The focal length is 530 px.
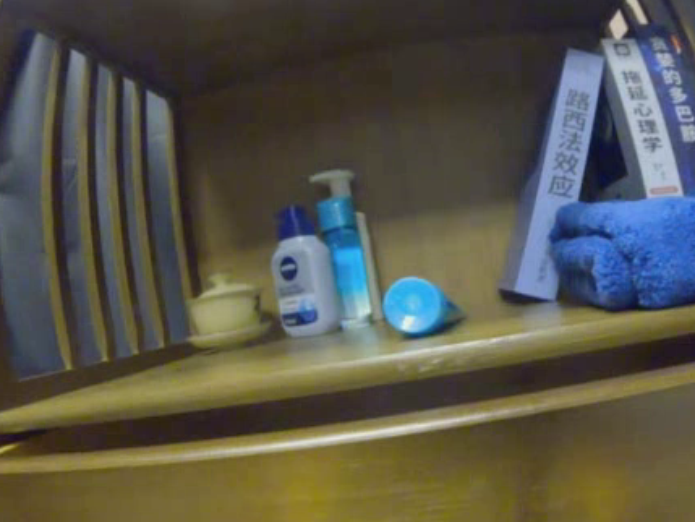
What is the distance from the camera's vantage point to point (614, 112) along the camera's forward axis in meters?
0.400

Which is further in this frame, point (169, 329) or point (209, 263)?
point (209, 263)

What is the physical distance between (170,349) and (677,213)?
469 mm

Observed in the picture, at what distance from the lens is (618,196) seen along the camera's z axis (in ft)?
1.410

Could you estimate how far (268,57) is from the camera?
1.966 ft

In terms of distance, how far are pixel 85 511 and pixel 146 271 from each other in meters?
0.395

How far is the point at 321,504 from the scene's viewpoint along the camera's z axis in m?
0.139

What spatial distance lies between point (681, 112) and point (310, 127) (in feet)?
1.336

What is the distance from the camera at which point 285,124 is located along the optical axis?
63.2 centimetres

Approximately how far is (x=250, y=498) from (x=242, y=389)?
0.094 meters

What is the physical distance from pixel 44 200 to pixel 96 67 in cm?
19.0

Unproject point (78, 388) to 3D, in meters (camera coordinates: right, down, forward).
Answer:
(-0.214, 0.098, 0.365)

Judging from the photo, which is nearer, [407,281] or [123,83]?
[407,281]

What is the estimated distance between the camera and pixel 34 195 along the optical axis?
0.687 metres

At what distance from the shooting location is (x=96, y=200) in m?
0.452

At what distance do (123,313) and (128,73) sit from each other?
12.26 inches

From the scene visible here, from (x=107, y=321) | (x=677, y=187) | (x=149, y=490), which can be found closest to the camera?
(x=149, y=490)

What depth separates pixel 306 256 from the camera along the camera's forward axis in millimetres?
498

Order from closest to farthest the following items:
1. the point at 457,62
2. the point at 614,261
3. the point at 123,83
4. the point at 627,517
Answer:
the point at 627,517
the point at 614,261
the point at 123,83
the point at 457,62

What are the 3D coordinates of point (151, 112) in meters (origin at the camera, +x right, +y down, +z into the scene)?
(-0.248, -0.219, 0.608)

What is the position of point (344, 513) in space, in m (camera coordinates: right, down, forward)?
(-0.004, 0.082, 0.137)

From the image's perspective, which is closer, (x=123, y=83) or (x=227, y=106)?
(x=123, y=83)

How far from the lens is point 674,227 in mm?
204
